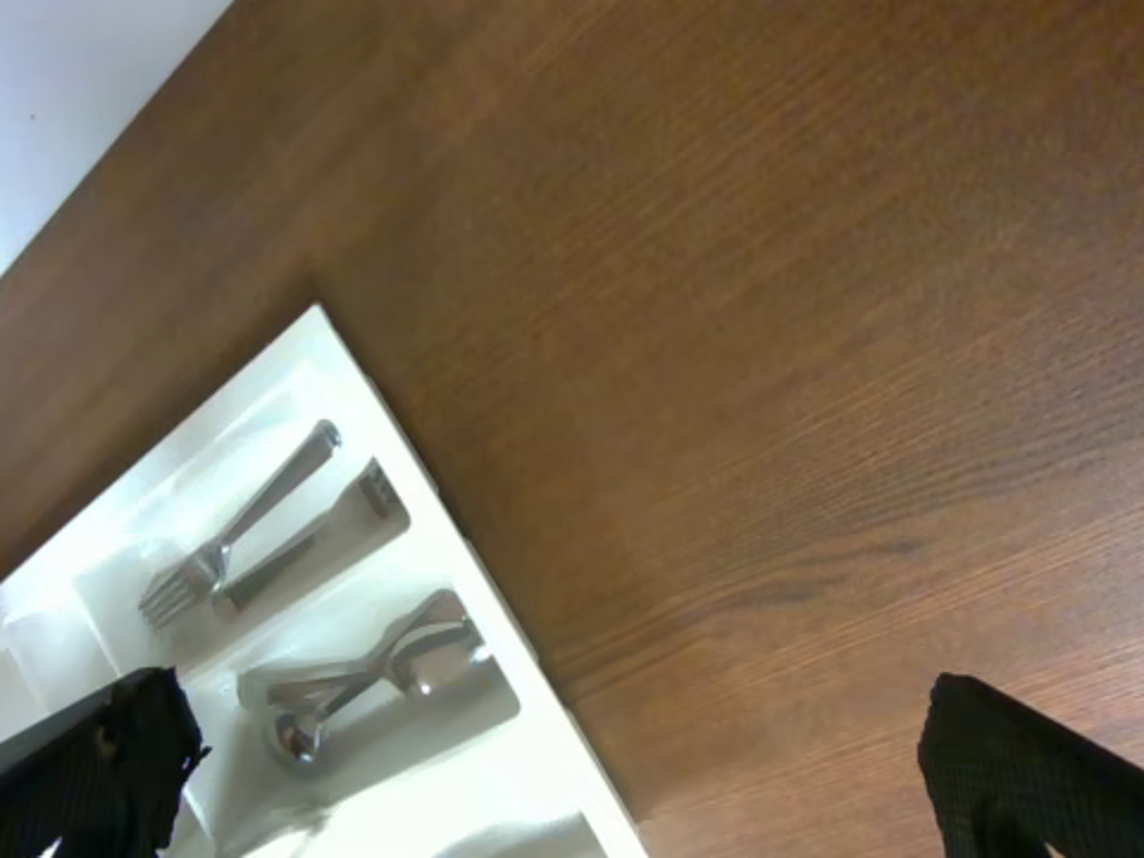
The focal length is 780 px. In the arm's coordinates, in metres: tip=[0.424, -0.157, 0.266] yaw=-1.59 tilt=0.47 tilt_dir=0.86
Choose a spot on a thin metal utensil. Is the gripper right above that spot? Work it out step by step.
Thin metal utensil: at (194, 580)
Where the gripper would land: (777, 429)
Offset right in the image ≈ -0.344 m
Offset up in the image ≈ -0.112 m
Image right, in the arm's axes = (cos(yaw), sin(yaw)) = (cos(-1.59), sin(-1.59)) = (-0.019, -1.000)
Image up, in the arm's axes = (-sin(yaw), cos(yaw)) = (1.000, -0.019)
Move = offset right × image right + offset up × image up = -0.344 × (-0.019, -1.000) + (-0.112) × (1.000, -0.019) = (-0.105, 0.346) m
Target = tip + move = (0.424, -0.157) + (-0.105, 0.346) = (0.319, 0.189) m
Length of the move = √((-0.105)² + 0.346²) = 0.362 m
Lined up (within 0.02 m)? 0.362 ≥ 0.02, so no
